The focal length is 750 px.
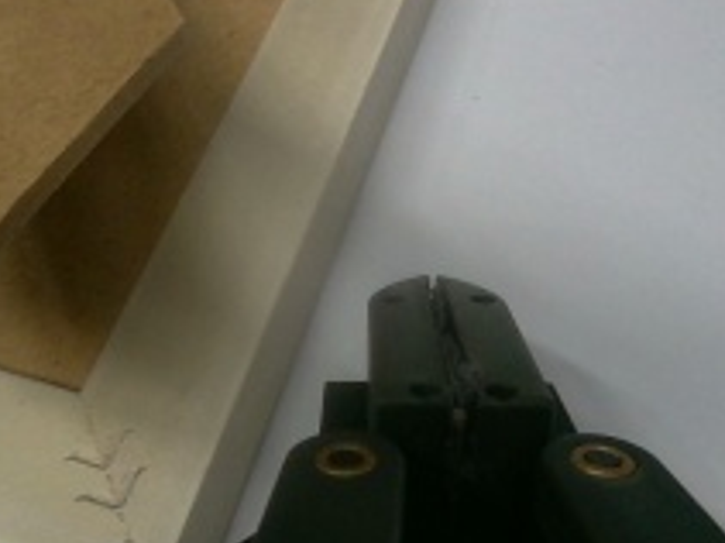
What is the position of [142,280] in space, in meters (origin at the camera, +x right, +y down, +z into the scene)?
(-0.042, 0.002, 0.140)

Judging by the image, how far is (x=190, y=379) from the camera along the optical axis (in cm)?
12.5

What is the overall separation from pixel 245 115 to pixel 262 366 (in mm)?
56

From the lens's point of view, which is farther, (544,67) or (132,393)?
(544,67)

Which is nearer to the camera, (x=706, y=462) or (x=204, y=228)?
(x=706, y=462)

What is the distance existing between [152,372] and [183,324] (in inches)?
0.45

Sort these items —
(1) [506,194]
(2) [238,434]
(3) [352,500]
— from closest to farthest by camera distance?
(3) [352,500], (2) [238,434], (1) [506,194]

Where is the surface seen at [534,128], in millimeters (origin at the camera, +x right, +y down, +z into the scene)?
(34, -28, 151)

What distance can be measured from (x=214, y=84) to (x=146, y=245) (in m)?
0.041

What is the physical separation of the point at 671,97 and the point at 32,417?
0.133 m

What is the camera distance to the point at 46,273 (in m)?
0.144

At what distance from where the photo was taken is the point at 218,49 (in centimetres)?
16.7

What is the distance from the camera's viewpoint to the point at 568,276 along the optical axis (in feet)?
0.436

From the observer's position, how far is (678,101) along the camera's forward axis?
0.151 meters

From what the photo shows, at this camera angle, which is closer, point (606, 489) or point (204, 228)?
point (606, 489)

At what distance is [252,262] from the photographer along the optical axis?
0.454ft

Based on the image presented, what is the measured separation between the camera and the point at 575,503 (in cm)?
6.7

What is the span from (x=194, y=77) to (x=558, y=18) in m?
0.080

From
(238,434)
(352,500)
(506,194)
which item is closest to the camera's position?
(352,500)

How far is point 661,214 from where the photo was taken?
0.137m

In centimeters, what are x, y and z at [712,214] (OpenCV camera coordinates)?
(6.4, -1.0, 13.6)

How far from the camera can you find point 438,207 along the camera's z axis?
143mm

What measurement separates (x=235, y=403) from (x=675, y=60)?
0.372ft
